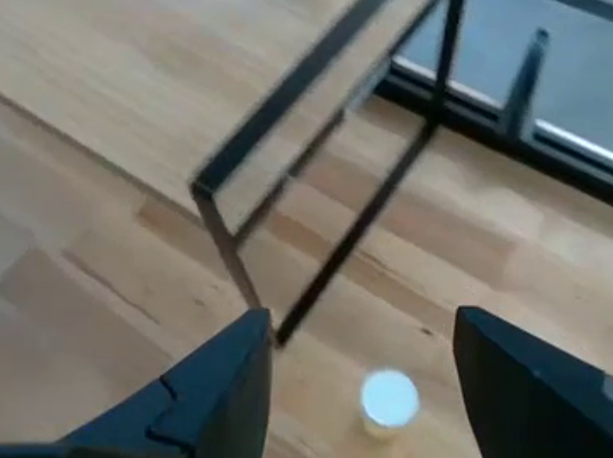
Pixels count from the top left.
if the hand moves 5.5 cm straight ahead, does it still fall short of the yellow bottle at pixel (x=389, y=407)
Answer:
Yes.
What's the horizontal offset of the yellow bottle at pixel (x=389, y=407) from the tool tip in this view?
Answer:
Right 21 mm.
